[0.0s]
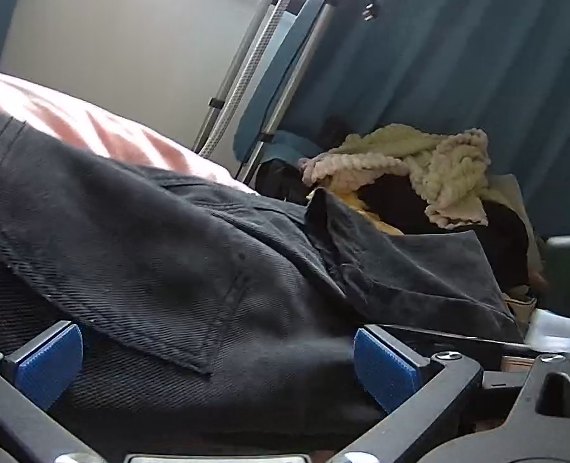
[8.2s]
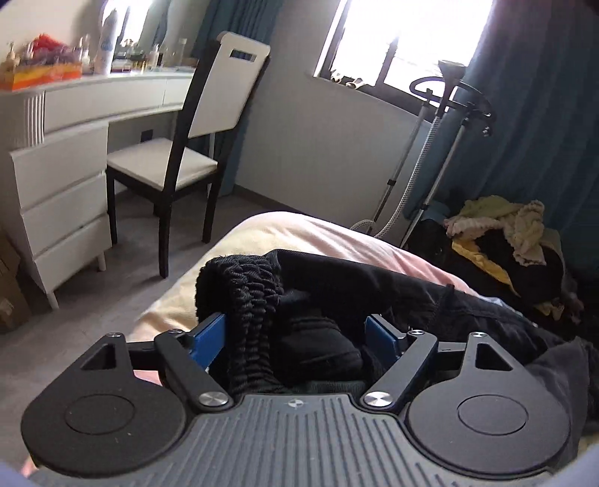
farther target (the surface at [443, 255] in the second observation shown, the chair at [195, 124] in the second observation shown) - the surface at [443, 255] in the second observation shown
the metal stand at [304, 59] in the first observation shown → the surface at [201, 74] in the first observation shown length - 0.46 meters
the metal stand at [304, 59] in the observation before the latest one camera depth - 1.14 meters
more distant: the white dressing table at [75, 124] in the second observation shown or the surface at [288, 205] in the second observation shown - the surface at [288, 205] in the second observation shown
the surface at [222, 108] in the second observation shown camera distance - 0.78 meters
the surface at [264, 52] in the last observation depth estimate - 0.75 meters
